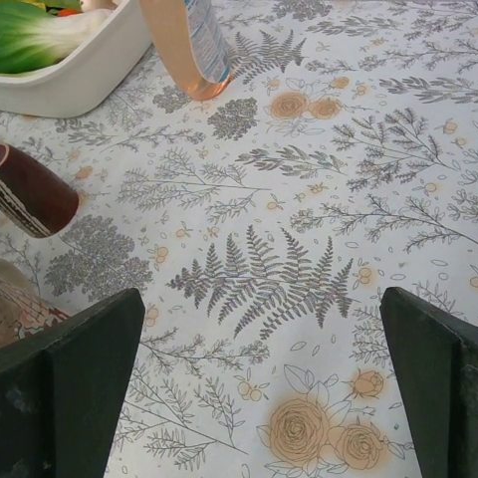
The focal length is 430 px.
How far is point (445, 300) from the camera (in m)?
0.304
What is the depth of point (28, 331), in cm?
28.1
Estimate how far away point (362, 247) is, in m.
0.342
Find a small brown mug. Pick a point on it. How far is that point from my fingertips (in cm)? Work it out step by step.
Where the fingertips would meet: at (261, 297), depth ≈ 14.9 cm
Small brown mug: at (23, 188), depth ≈ 40.2 cm
Forward = object depth − fingertip depth = 40.2 − 14.9 = 25.3 cm
Right of the fingertips ≈ -22.5 cm
Down from the fingertips ≈ -7.0 cm
Straight-line distance = √(forward² + right² + down²) = √(25.3² + (-22.5)² + (-7.0)²) = 34.6 cm
